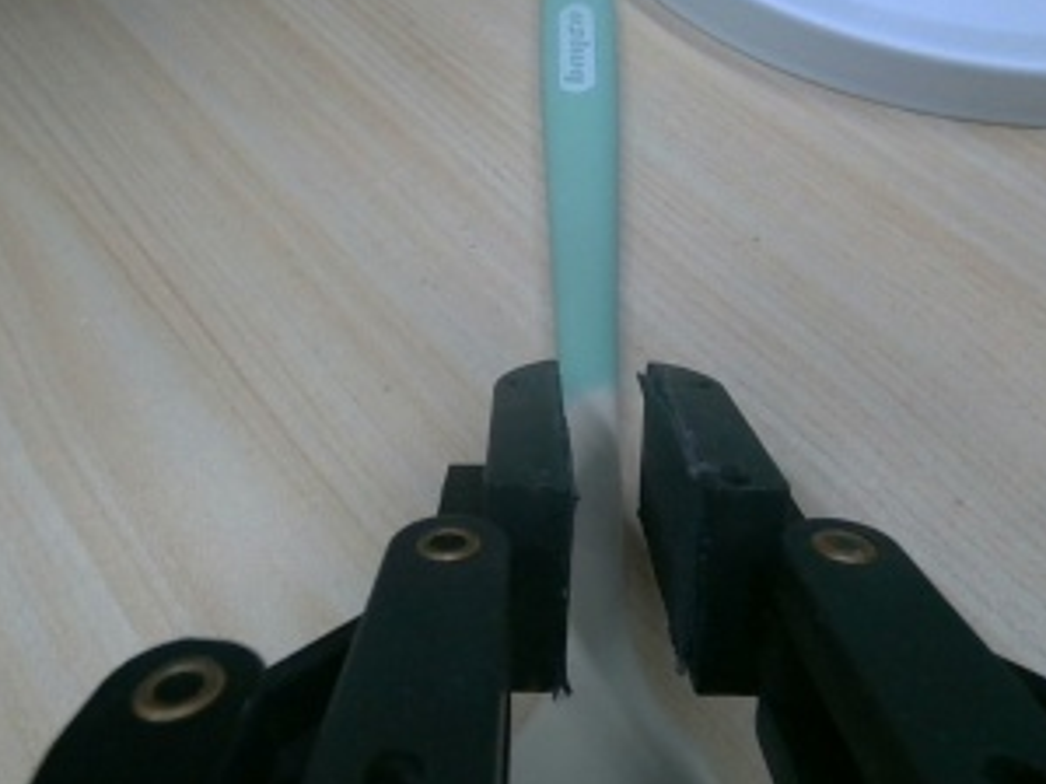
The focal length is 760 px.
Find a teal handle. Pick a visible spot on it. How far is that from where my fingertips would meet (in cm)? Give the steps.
Where the fingertips would meet: at (597, 421), depth ≈ 11.2 cm
Teal handle: at (578, 54), depth ≈ 15.5 cm
Forward = object depth - fingertip depth = 15.5 - 11.2 = 4.3 cm
Right of the fingertips ≈ 0.0 cm
Down from the fingertips ≈ -7.3 cm
Total distance = √(forward² + right² + down²) = √(4.3² + 0.0² + (-7.3)²) = 8.5 cm
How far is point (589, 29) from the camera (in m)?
0.158
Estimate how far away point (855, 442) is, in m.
0.120
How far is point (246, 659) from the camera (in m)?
0.059
